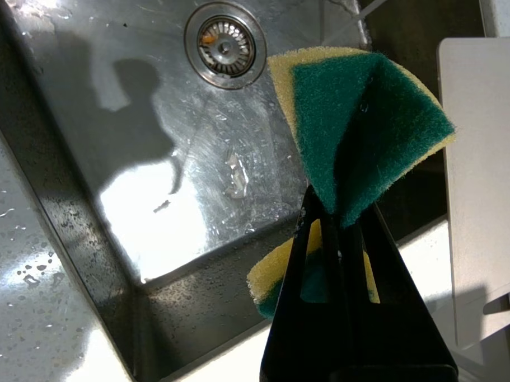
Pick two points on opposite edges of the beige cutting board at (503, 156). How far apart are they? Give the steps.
Physical span ≈ 37.8 cm
Opposite edges: (502, 38), (506, 325)
Span in the image = √((506 − 502)² + (325 − 38)²) = 287 px
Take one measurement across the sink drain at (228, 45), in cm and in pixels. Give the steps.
Physical span ≈ 11.3 cm
Opposite edges: (185, 45), (265, 45)
Span in the image = 265 − 185 = 80 px
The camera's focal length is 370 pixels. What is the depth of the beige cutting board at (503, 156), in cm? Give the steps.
Distance from the camera = focal length × physical span / span in the image = 370 × 37.8 / 287 = 48.7 cm
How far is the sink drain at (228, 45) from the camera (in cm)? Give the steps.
Distance from the camera = focal length × physical span / span in the image = 370 × 11.3 / 80 = 52.3 cm
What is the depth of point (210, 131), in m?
0.51
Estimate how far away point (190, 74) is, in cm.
48.9
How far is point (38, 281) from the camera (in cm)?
24.7
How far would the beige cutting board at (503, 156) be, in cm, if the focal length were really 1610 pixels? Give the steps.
Distance from the camera = focal length × physical span / span in the image = 1610 × 37.8 / 287 = 212.0 cm
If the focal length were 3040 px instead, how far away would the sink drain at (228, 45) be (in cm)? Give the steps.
Distance from the camera = focal length × physical span / span in the image = 3040 × 11.3 / 80 = 429.4 cm
